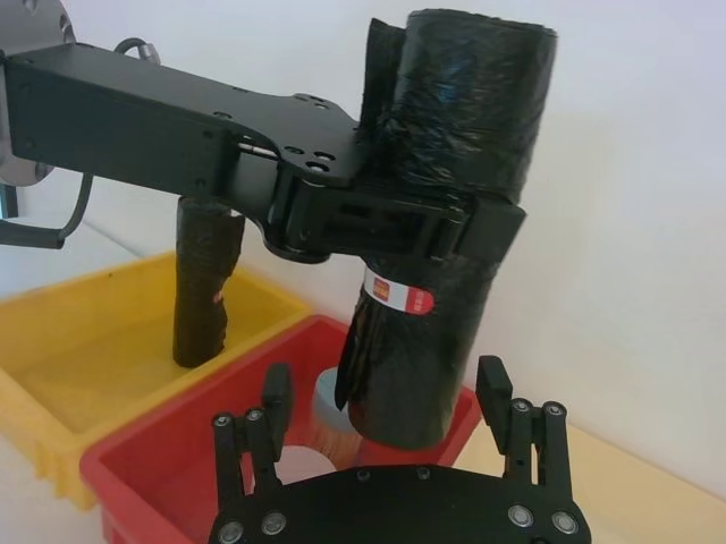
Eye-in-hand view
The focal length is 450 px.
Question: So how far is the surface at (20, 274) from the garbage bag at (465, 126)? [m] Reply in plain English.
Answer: The actual distance between the surface at (20, 274) and the garbage bag at (465, 126) is close to 0.568m.

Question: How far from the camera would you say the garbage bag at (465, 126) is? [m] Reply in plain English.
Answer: Looking through the camera, the garbage bag at (465, 126) is about 0.137m away.

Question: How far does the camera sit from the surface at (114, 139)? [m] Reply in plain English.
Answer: The surface at (114, 139) is at a depth of 0.134m.

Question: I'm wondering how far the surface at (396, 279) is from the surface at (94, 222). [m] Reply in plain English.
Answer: The surface at (94, 222) and the surface at (396, 279) are 0.635m apart.

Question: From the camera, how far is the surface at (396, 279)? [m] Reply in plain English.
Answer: Seen from the camera, the surface at (396, 279) lies at a depth of 0.162m.

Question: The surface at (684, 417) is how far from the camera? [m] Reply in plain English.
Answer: The camera's distance to the surface at (684, 417) comes out to 0.363m.

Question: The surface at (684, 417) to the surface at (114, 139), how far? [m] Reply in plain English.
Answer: A string stretched from the surface at (684, 417) to the surface at (114, 139) would measure 0.440m.

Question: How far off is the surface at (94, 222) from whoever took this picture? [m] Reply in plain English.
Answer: Along the camera's viewing axis, the surface at (94, 222) is 0.644m out.

